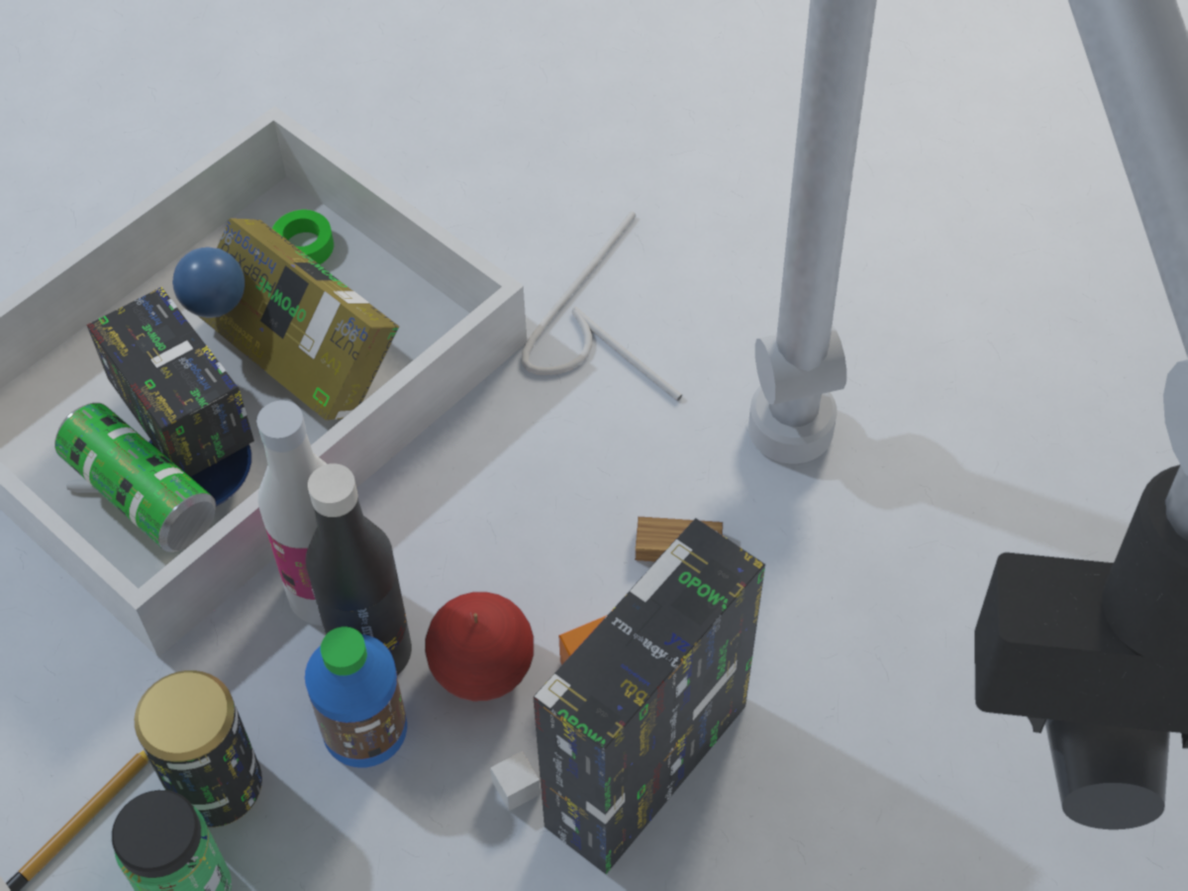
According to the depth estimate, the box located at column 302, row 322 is 1.42 metres from the camera.
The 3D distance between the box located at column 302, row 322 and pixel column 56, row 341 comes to 0.23 metres.
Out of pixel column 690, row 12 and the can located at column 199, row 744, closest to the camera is the can located at column 199, row 744.
